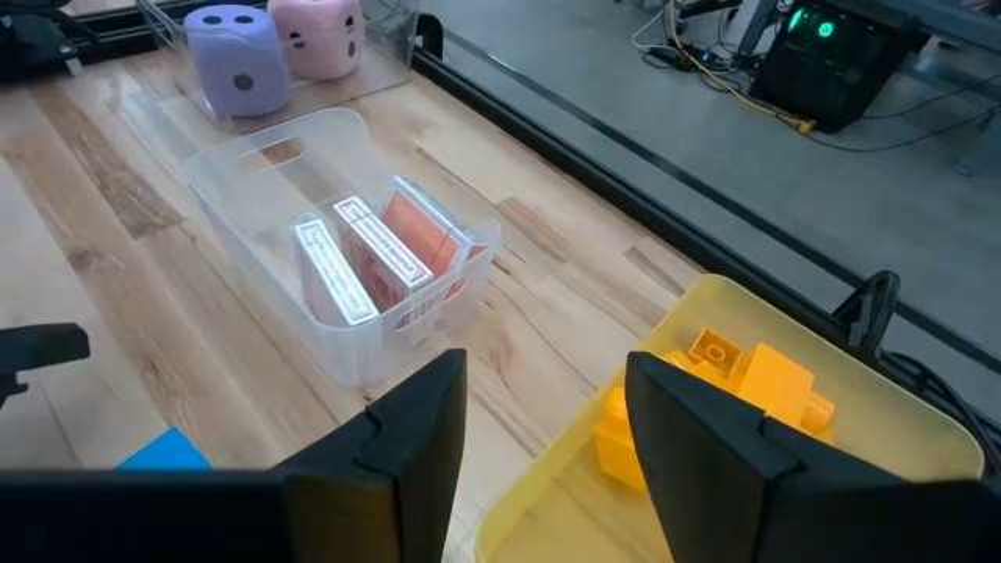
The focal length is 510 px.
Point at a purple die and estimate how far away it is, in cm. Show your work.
Position in the image: (235, 44)
Edge pixels: (196, 70), (281, 48)
Apparent span = √((281 - 196)² + (70 - 48)²) = 88 px
Physical span ≈ 8.0 cm
Depth = focal length · physical span / apparent span = 510 · 8.0 / 88 = 46.4 cm
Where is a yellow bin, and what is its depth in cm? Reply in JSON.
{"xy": [568, 516], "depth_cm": 30.4}
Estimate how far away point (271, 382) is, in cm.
33.7
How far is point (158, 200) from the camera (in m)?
0.430
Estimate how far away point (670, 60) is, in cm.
283.0
